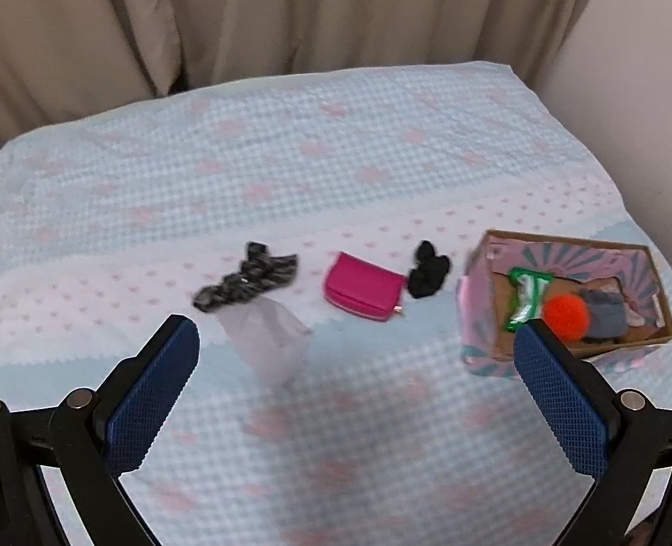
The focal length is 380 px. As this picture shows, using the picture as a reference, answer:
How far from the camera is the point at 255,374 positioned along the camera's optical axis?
459 mm

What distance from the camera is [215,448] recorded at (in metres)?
0.405

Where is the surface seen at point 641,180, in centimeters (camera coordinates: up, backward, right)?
(20.1, -68.4, 76.1)

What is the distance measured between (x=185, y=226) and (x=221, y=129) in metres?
0.215

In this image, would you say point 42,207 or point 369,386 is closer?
point 369,386

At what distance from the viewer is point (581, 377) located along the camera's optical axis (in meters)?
0.078

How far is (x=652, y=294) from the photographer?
431 millimetres

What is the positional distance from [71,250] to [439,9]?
928 millimetres

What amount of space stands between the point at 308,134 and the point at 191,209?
25.6cm

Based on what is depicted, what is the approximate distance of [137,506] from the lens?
1.154 feet

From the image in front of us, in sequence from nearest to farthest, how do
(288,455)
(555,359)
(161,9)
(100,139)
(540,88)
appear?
(555,359), (288,455), (161,9), (100,139), (540,88)

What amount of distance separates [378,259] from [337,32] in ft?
1.743

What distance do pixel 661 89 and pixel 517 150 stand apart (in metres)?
0.416

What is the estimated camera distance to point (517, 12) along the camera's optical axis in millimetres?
722

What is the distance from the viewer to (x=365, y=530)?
0.361m

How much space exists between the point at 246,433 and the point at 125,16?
79.2 cm

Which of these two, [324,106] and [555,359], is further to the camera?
[324,106]

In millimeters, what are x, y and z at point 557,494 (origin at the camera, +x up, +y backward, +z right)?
(-310, -373, 283)

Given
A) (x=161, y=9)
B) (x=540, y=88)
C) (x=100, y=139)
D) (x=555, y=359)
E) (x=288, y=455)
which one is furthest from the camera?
(x=540, y=88)

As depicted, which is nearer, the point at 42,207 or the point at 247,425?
the point at 247,425

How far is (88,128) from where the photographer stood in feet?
2.137

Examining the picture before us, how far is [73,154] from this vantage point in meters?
0.619

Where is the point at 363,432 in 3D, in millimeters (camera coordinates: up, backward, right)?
(-195, -427, 30)
